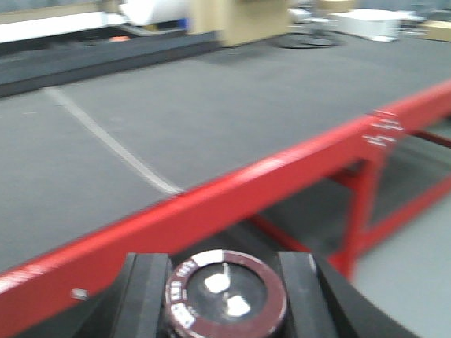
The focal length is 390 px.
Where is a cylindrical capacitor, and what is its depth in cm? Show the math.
Location: (226, 298)
Opposite edges: (165, 313), (284, 313)
Span in the image = 284 − 165 = 119 px
Physical span ≈ 2.8 cm
Distance = focal length × physical span ÷ span in the image = 390 × 2.8 ÷ 119 = 9.2 cm
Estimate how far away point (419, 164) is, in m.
2.17
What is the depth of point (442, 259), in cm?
154.8
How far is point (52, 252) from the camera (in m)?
0.60
